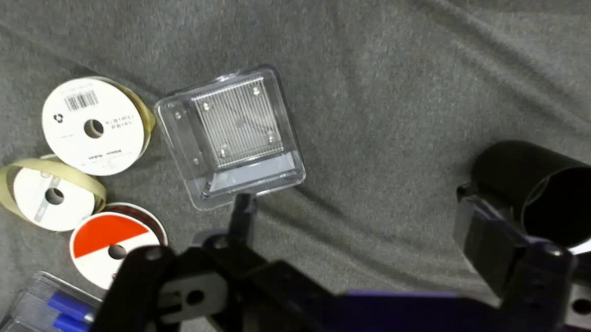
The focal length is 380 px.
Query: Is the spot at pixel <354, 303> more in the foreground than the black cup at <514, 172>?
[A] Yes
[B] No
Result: A
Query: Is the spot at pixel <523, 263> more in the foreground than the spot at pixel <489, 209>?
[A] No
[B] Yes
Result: B
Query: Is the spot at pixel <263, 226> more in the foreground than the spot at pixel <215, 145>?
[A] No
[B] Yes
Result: A
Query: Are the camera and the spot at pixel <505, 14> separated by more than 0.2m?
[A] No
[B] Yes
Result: B
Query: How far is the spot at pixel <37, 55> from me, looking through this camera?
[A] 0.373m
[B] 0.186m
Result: A
